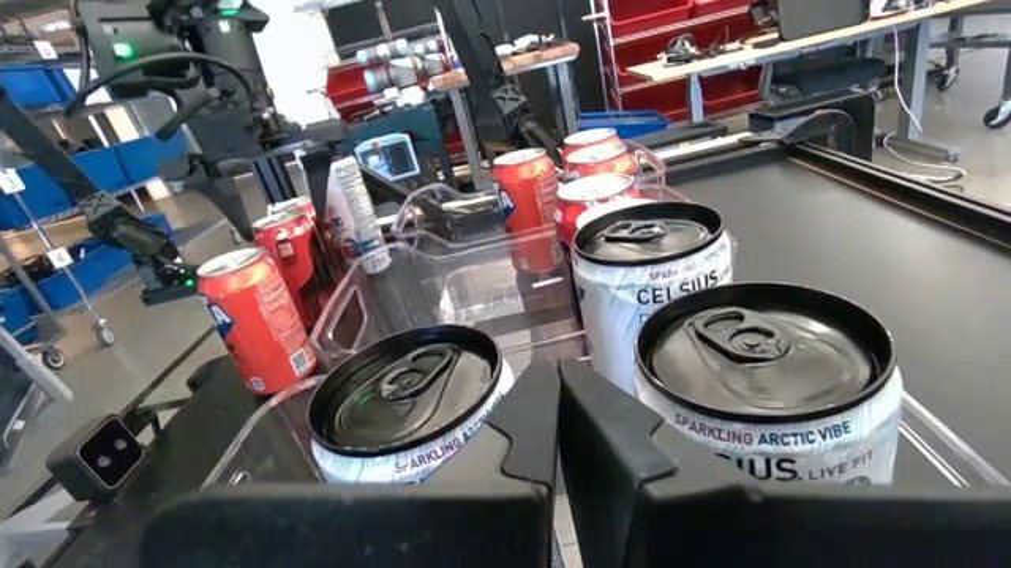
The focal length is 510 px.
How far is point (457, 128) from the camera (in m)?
3.483
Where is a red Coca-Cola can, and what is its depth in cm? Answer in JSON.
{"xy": [605, 158], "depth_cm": 43.2}
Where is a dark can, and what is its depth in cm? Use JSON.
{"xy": [770, 377], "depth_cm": 10.9}
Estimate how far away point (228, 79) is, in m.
0.471
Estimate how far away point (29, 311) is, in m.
3.299
